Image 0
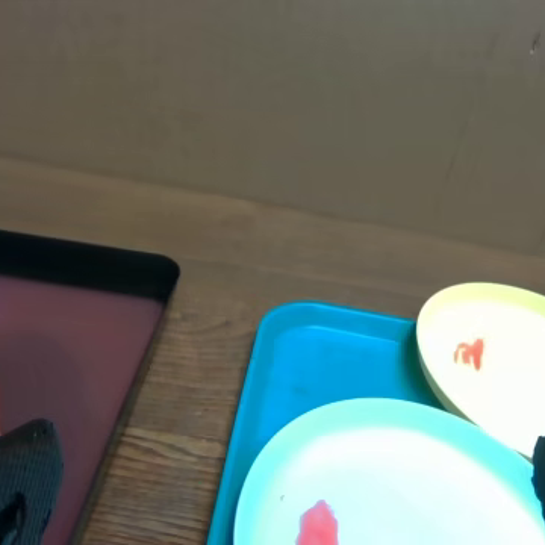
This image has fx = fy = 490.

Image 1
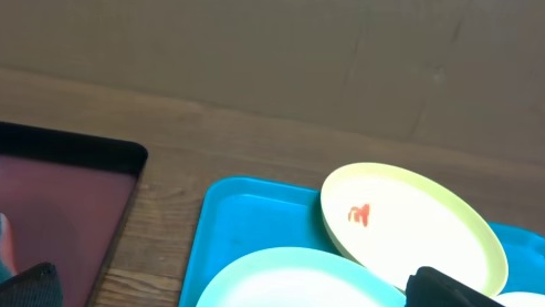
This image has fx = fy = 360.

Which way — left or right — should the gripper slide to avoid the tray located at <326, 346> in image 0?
left
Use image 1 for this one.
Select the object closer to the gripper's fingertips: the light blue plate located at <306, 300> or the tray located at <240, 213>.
the light blue plate
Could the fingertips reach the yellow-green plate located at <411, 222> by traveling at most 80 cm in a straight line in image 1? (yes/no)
yes
